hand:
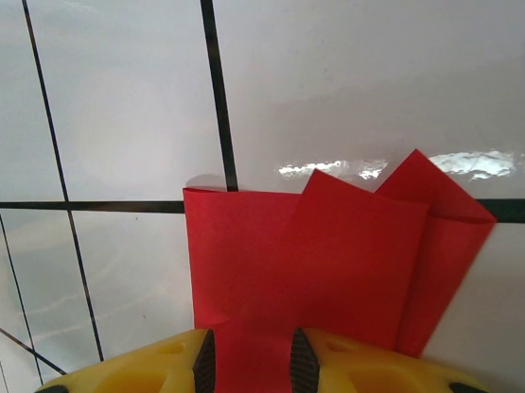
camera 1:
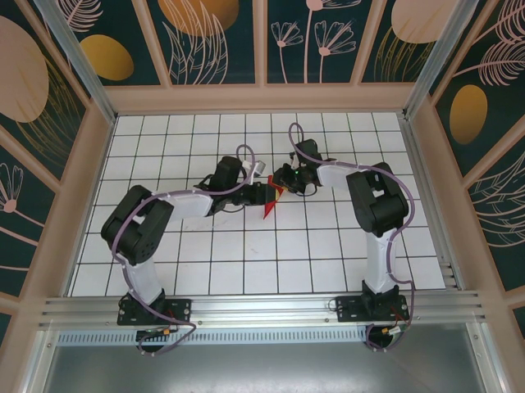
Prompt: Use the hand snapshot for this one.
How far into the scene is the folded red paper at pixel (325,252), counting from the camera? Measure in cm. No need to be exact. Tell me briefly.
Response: Maybe 8 cm.

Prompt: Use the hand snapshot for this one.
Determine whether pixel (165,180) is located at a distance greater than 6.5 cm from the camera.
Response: yes

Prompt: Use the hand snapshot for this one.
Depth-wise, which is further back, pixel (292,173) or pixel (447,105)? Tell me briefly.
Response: pixel (292,173)

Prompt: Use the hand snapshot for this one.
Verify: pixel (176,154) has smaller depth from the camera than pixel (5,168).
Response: yes

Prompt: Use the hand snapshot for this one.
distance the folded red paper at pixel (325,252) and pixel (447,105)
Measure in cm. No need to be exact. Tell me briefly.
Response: approx 4 cm

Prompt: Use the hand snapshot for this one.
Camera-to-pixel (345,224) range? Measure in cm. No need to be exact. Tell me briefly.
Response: 8 cm or so.

